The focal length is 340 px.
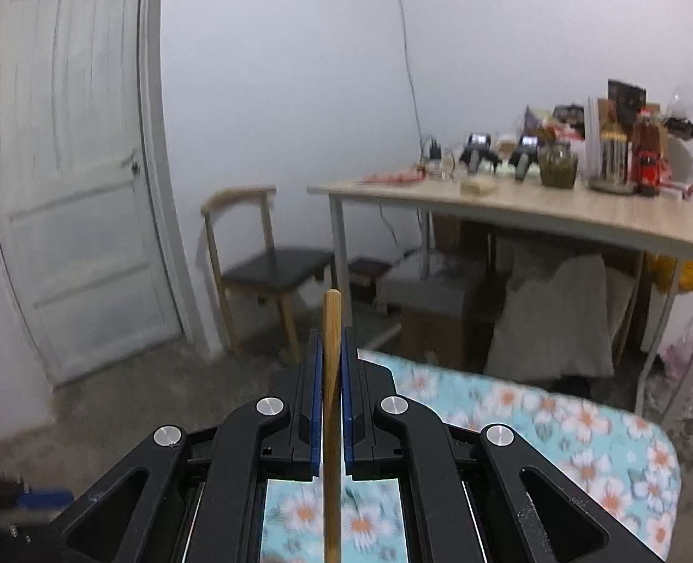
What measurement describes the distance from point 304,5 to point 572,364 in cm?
208.3

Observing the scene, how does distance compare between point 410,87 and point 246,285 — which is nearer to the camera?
point 246,285

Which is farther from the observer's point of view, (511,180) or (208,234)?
(208,234)

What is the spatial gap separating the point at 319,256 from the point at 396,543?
1150 millimetres

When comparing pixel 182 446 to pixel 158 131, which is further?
pixel 158 131

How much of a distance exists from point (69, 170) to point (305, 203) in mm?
1181

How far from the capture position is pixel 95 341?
1.30 metres

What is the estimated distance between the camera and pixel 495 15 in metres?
1.37

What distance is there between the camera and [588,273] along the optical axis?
98.3cm

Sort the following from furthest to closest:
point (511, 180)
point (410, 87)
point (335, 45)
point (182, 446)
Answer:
point (410, 87)
point (335, 45)
point (511, 180)
point (182, 446)

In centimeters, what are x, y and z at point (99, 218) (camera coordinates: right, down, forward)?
(-111.5, -26.5, 120.7)

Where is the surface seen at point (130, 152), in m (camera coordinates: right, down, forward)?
(-0.988, -0.574, 1.226)

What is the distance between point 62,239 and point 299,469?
5.356 ft

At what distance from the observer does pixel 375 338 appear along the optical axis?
1.51 m

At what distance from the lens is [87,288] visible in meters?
1.23

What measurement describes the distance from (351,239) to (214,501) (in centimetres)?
192.7

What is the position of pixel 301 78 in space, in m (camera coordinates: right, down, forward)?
(-0.219, -1.006, 1.450)

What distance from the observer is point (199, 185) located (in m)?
1.26

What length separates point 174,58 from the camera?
1.01 metres

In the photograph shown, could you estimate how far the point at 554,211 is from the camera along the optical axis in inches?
22.19

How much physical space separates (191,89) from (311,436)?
1.46 m

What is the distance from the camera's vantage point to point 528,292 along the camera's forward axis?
3.311 feet

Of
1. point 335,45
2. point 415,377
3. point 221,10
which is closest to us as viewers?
point 415,377
